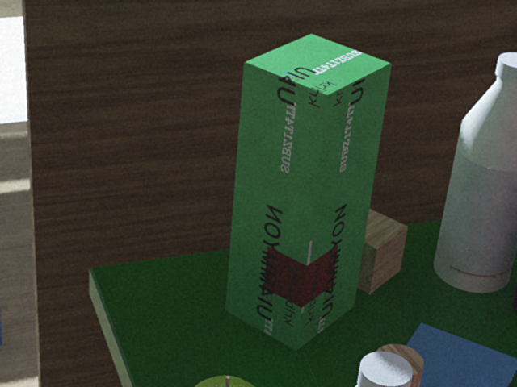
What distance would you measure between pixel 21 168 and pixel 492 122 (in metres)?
1.756

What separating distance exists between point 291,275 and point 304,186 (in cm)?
7.8

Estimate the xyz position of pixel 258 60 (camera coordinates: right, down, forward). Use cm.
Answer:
(0.0, -9.3, 72.5)

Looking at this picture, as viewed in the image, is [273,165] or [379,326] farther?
[379,326]

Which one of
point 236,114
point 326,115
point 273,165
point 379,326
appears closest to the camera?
point 326,115

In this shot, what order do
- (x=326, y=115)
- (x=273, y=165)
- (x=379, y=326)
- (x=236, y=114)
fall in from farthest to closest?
1. (x=236, y=114)
2. (x=379, y=326)
3. (x=273, y=165)
4. (x=326, y=115)

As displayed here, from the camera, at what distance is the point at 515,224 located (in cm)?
85.4

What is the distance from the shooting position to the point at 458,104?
122.9cm

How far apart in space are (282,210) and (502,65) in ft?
0.692

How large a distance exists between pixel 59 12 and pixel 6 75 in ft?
2.636

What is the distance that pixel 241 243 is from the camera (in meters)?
0.792

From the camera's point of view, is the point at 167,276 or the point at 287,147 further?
the point at 167,276

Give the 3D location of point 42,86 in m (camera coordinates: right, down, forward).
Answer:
(-0.216, -0.107, 1.036)

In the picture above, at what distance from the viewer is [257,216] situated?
2.525 feet

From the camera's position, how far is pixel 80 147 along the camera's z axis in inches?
42.78

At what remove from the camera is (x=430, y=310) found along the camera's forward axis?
855mm

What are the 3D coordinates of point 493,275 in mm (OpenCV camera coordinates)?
(198, 69, 874)

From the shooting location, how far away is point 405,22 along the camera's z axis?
1145 mm

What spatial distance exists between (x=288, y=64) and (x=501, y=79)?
0.621ft

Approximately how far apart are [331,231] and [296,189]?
53 mm

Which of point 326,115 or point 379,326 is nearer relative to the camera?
point 326,115

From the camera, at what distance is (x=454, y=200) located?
859mm

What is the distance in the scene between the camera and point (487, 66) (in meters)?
1.215
